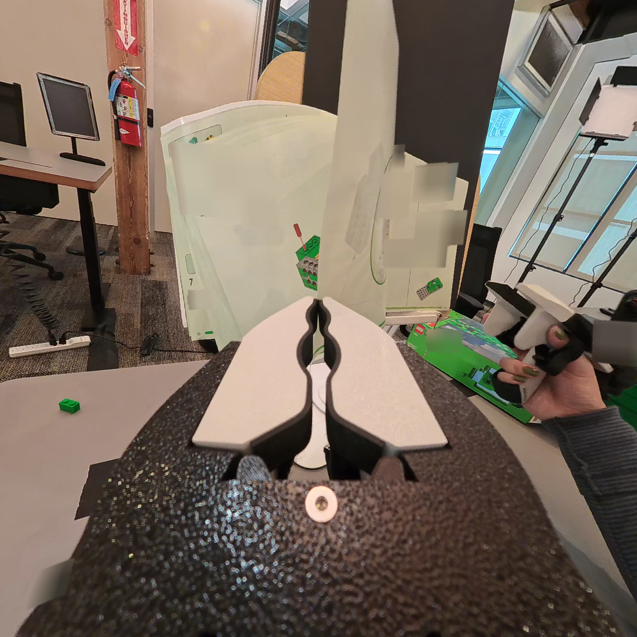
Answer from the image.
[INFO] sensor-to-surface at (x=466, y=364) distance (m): 0.54
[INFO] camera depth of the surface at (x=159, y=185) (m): 2.96
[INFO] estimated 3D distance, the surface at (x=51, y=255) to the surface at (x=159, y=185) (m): 1.41
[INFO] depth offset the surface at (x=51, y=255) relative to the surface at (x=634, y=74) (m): 0.63
